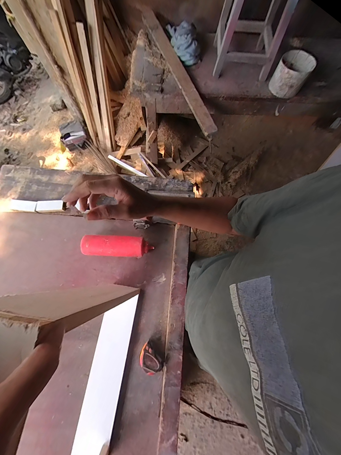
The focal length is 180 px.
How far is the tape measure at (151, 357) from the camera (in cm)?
55.8
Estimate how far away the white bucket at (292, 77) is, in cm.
99.5
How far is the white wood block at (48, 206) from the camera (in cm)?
69.9
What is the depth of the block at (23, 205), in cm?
70.3
